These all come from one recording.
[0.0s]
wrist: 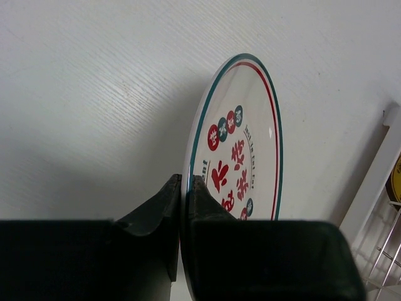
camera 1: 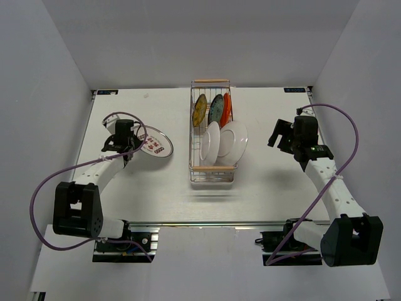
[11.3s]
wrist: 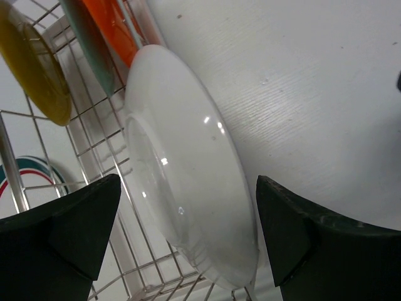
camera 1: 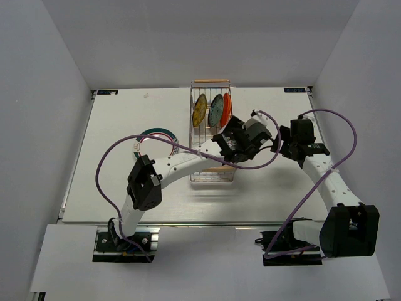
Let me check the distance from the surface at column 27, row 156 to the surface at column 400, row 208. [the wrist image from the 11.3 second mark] 518 millimeters
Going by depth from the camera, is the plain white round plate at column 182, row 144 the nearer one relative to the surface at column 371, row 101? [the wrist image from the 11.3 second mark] yes
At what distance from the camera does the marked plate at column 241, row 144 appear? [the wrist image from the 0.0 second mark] 197 millimeters
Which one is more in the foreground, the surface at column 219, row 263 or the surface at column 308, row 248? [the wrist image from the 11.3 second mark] the surface at column 308, row 248
